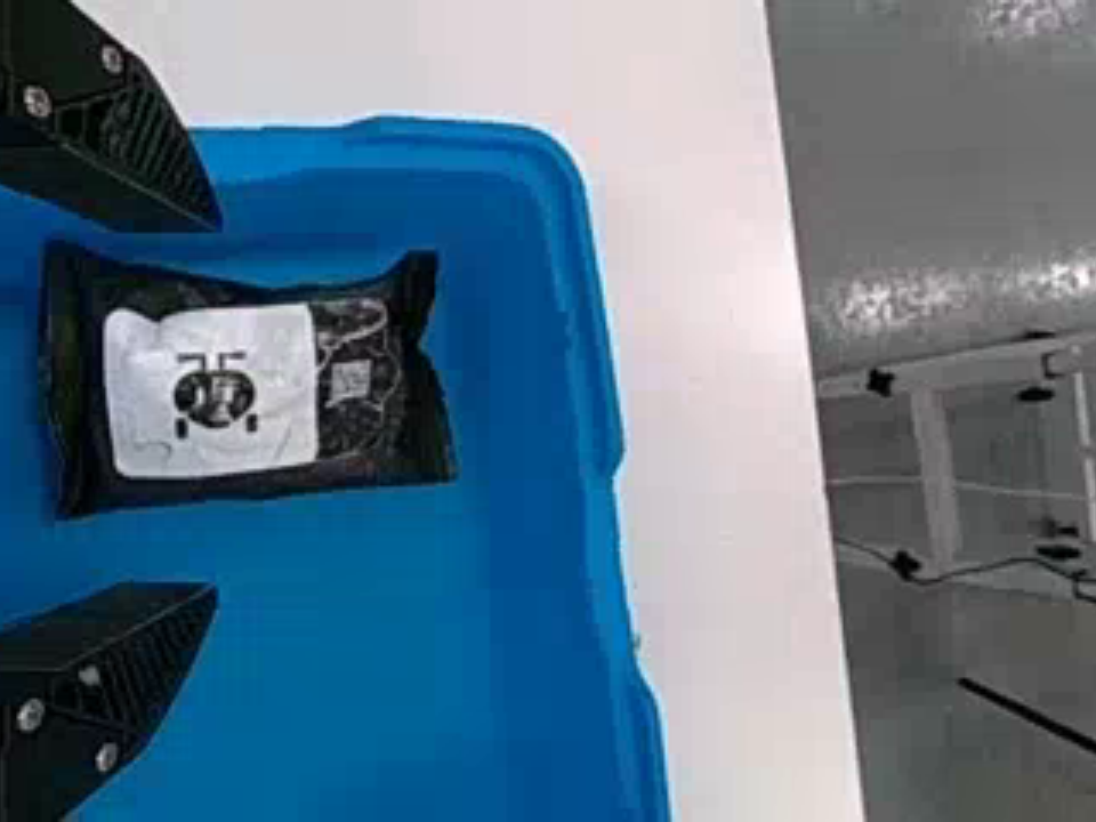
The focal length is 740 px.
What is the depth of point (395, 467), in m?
0.272
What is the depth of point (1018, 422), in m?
1.743
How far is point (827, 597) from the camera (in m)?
0.405
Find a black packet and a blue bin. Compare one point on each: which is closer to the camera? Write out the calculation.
Black packet: at (238, 392), depth ≈ 23.8 cm
Blue bin: at (419, 690), depth ≈ 30.2 cm
Compare the depths: 23.8 < 30.2
Closer: black packet
